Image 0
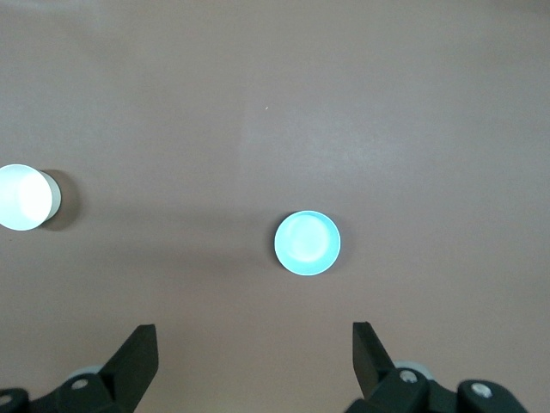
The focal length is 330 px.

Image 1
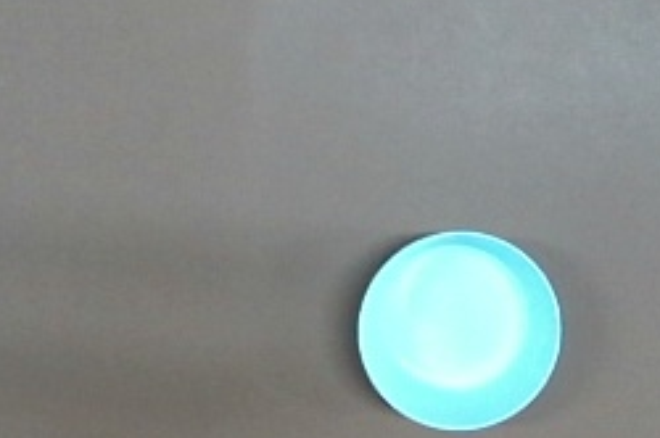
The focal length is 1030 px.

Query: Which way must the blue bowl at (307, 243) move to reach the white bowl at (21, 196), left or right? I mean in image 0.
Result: left
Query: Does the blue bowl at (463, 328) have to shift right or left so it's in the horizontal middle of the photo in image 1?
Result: left
